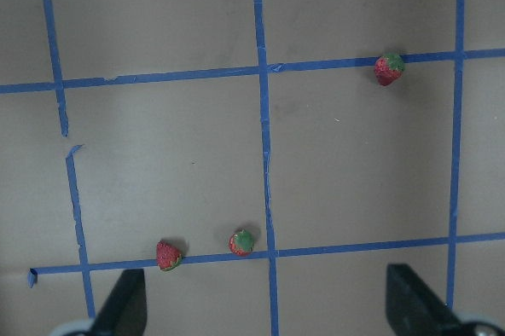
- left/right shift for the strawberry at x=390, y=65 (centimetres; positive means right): 16
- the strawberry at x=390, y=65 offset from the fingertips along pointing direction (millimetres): 299
